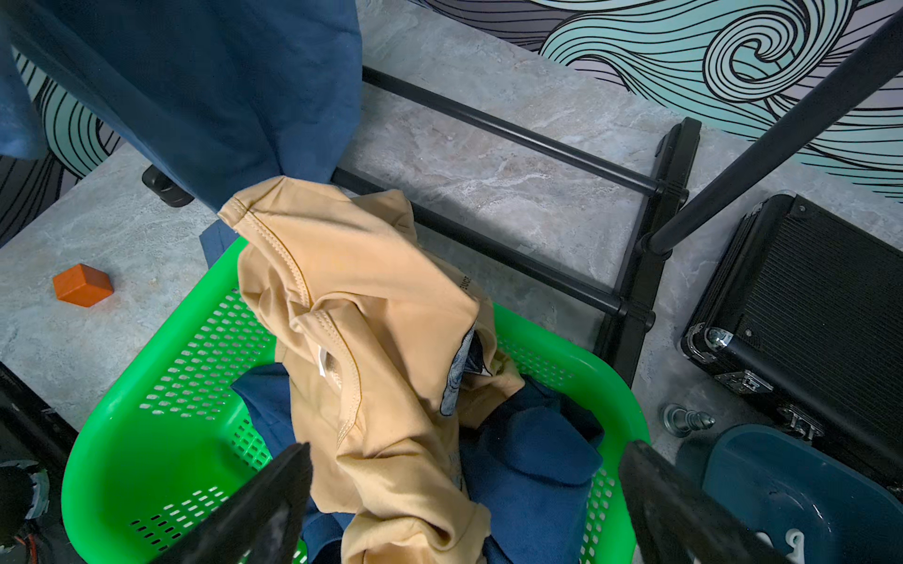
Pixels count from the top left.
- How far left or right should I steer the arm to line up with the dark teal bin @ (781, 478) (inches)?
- Right 11.6 inches
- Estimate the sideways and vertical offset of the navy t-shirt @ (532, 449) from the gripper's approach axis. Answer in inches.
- Right 1.7 inches, then down 3.5 inches
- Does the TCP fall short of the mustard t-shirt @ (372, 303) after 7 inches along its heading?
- No
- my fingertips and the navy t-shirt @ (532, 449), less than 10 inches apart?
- Yes
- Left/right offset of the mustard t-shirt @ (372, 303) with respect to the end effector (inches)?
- Left 2.2 inches
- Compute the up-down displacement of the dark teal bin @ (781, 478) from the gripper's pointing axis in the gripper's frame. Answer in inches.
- Down 7.8 inches
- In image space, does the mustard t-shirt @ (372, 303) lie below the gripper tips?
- No
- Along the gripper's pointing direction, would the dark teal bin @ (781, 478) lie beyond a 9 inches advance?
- No
